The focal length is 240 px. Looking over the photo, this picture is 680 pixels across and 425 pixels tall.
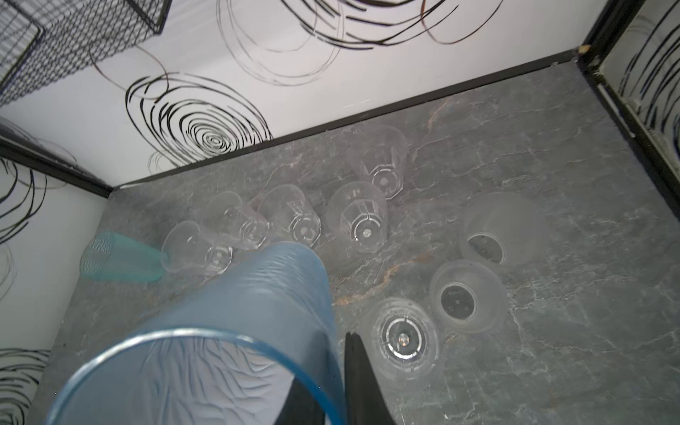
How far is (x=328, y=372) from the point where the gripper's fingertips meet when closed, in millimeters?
22

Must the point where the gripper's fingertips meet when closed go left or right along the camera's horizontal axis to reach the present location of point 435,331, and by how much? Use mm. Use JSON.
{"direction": "right", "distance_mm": 138}

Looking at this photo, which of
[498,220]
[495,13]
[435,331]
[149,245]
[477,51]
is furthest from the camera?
[149,245]

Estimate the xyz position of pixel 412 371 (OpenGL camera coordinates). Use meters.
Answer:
(0.104, -0.194, -0.306)

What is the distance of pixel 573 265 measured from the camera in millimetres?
293

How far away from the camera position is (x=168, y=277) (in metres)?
0.507

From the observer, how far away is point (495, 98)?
1.340 ft

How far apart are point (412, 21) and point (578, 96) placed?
0.276 metres

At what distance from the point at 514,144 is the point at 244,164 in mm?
522

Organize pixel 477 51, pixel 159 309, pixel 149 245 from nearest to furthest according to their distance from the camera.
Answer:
pixel 477 51 → pixel 159 309 → pixel 149 245

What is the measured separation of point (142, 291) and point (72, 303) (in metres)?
0.231

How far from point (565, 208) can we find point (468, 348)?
21.7 cm

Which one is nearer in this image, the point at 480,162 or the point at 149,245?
the point at 480,162

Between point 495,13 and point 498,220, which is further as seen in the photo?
point 495,13

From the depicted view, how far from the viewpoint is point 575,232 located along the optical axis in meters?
0.304

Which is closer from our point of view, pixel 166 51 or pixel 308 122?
pixel 166 51

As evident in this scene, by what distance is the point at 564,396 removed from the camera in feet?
0.837

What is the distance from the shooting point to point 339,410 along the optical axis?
6.5 cm

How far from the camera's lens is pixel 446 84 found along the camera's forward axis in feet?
1.519

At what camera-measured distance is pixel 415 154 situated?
1.375 feet

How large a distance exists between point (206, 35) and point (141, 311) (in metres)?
0.516

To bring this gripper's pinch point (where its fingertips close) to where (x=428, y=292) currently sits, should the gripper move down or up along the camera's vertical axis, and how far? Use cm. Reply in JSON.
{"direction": "down", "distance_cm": 5.7}

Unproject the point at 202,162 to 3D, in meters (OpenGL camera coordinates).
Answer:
(-0.342, 0.121, -0.630)

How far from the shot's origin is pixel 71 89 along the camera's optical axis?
475 millimetres

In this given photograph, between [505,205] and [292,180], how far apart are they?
0.366 m

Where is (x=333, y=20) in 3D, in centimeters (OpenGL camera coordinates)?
(0.2, 28.1, -37.4)

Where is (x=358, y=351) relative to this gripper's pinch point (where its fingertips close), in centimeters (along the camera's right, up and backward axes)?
(1.0, 0.5, 1.3)
